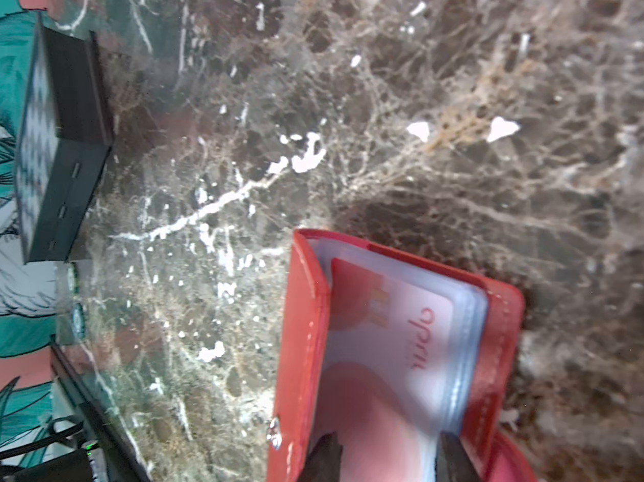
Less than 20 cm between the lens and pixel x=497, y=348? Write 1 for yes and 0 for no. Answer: 1
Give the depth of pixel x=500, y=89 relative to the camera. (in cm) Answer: From the lens, pixel x=500, y=89 is about 9.2 cm away.
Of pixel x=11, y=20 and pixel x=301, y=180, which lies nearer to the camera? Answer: Between pixel x=301, y=180 and pixel x=11, y=20, the nearer to the camera turns out to be pixel x=301, y=180.
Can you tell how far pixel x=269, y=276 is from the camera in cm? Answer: The z-distance from the camera to pixel x=269, y=276 is 17.9 cm.
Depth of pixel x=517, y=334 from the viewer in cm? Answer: In this image, the depth of pixel x=517, y=334 is roughly 8.5 cm.
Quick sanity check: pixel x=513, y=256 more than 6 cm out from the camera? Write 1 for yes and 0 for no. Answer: 1
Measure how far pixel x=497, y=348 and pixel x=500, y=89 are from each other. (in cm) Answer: The 3D distance between pixel x=497, y=348 and pixel x=500, y=89 comes to 6.9 cm.
